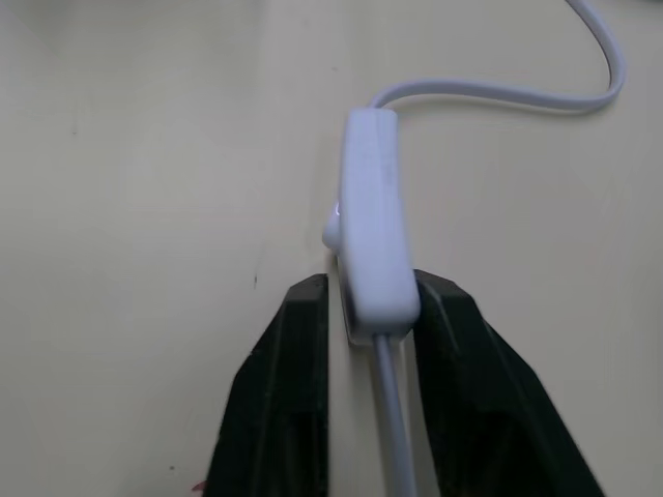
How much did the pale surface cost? The photo can't tell me that.
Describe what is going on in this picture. Two dark gripper fingers reach up from the bottom of the view, on either side of a small white box-shaped object with a cord coming out of each end. It sits over a plain, pale surface with a few small marks on it. The cord at the far end bends away toward the top right.
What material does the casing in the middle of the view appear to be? It looks like plastic.
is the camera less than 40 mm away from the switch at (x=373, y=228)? no
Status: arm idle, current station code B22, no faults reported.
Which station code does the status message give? The station code is B22.
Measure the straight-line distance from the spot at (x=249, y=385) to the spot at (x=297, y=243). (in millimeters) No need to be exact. approx. 55 mm
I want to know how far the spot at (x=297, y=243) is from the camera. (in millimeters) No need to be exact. approx. 116 mm
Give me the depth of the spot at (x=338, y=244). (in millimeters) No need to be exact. approx. 93 mm
